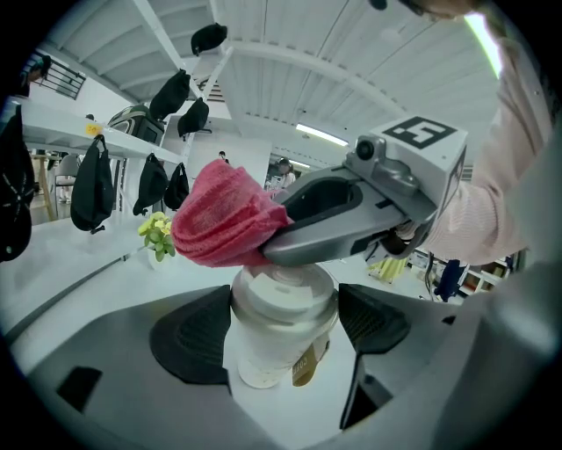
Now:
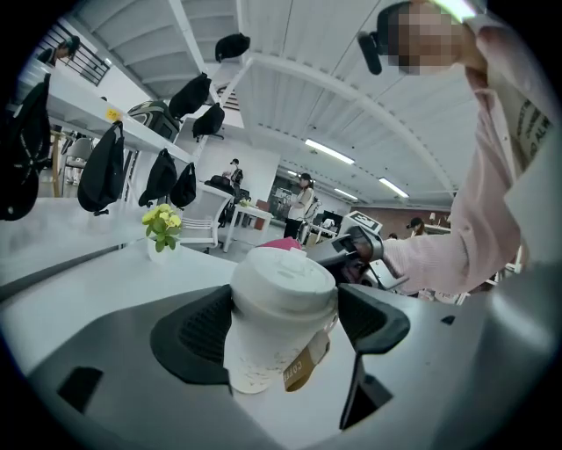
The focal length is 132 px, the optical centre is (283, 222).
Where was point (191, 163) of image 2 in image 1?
[181, 164]
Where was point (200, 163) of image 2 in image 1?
[190, 162]
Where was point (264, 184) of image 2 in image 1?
[258, 174]
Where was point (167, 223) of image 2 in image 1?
[163, 231]
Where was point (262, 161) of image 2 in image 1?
[254, 150]
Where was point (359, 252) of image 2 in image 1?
moved
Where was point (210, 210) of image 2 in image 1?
hidden
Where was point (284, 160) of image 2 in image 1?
[276, 147]
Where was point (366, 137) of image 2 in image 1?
[358, 117]
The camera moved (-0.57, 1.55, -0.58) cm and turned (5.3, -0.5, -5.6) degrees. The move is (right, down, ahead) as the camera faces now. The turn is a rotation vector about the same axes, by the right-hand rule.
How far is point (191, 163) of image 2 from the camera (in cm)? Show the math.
In image 1: (181, 164)
Lens distortion: too large to triangulate
Depth ≈ 66.4 cm
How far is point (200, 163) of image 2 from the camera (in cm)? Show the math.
In image 1: (190, 162)
Lens distortion: too large to triangulate
Depth ≈ 382.3 cm
